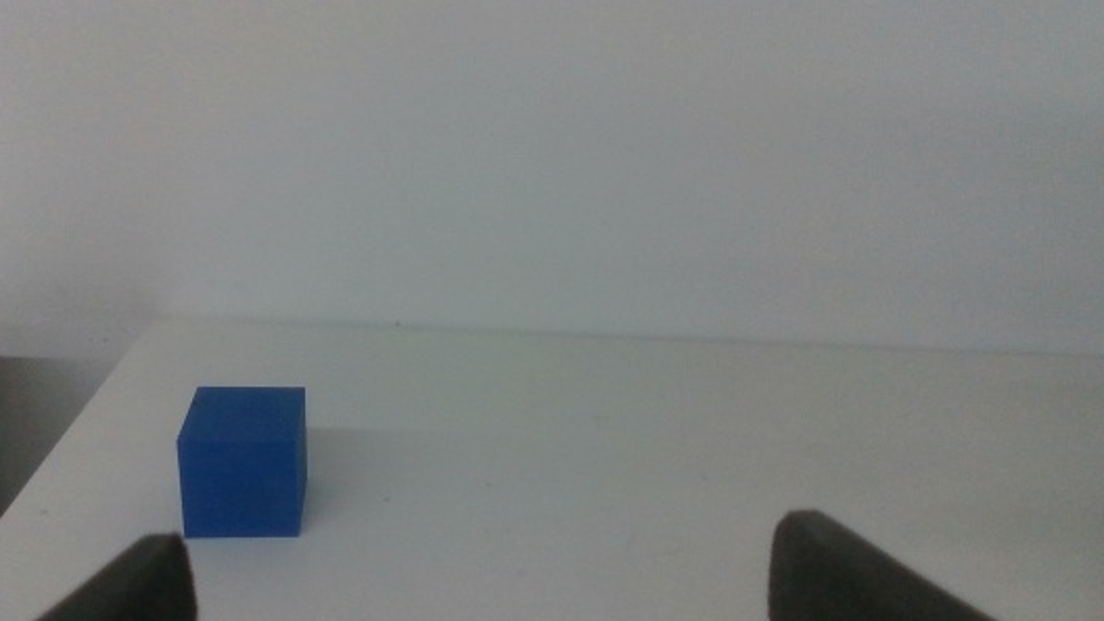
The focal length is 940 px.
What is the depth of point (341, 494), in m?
0.48
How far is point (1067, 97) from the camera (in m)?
0.58
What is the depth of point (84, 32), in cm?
58.2
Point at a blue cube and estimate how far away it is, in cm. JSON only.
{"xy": [243, 461], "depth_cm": 41.8}
